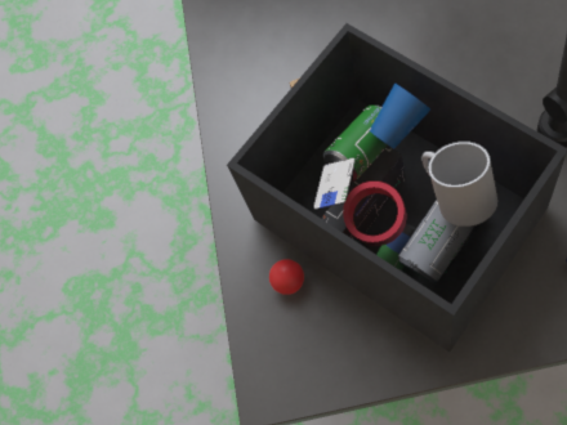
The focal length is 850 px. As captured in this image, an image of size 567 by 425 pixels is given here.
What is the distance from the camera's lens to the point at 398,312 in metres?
1.329

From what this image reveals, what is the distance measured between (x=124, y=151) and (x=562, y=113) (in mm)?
1591

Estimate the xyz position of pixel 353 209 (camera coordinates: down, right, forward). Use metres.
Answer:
(-0.005, 0.110, 1.332)

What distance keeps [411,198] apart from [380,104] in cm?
17.8

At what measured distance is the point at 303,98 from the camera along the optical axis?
1330 mm

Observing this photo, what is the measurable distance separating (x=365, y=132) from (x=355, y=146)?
0.032m

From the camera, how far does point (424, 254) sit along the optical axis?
1259 mm

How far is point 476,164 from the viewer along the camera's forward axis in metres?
1.227

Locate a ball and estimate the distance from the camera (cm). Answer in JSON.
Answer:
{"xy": [286, 277], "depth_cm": 136.0}

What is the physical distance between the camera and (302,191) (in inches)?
57.89

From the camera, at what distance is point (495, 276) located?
50.78 inches

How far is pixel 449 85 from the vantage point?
126.0 cm

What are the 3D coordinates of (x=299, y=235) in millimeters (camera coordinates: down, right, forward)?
(35, 26, 1334)

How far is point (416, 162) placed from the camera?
145.7 cm

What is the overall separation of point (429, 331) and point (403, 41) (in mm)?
564
